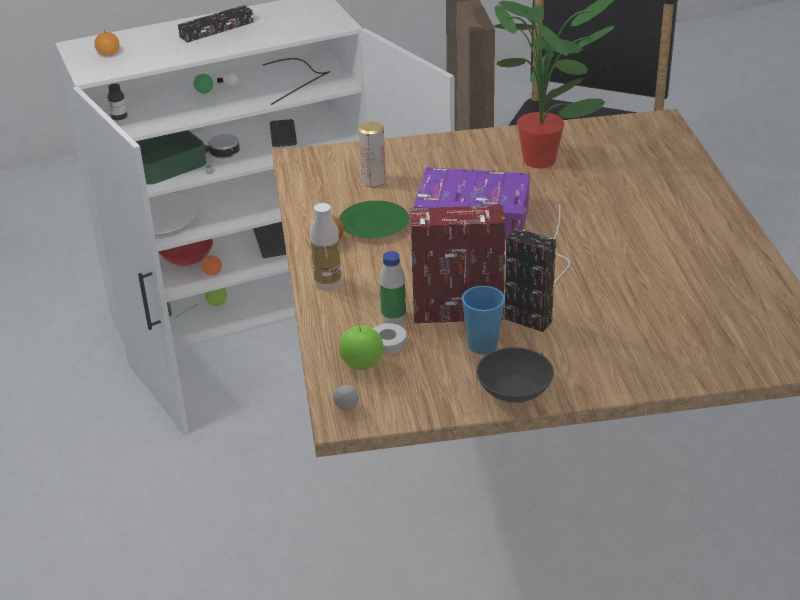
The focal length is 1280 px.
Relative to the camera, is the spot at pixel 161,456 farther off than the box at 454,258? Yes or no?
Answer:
yes
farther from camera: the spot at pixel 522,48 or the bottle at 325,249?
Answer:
spot at pixel 522,48
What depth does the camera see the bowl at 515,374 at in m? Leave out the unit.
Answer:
2.20
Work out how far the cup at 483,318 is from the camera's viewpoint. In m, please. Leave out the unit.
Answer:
2.19
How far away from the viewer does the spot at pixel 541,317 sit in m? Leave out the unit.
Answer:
2.28
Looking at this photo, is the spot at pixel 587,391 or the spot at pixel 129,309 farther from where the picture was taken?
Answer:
spot at pixel 129,309
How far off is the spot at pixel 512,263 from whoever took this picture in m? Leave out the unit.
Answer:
2.25
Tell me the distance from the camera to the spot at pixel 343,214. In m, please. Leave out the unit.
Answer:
2.61
